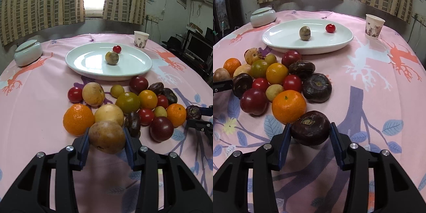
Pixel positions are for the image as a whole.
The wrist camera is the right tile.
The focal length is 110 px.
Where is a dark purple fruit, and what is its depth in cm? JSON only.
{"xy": [310, 130], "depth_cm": 10.1}
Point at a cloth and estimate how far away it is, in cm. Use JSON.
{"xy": [375, 81], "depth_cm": 18.4}
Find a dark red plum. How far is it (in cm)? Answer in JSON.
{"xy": [254, 101], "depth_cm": 13.0}
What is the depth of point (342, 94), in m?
0.171
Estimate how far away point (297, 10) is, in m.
0.861
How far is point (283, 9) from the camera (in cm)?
88.1
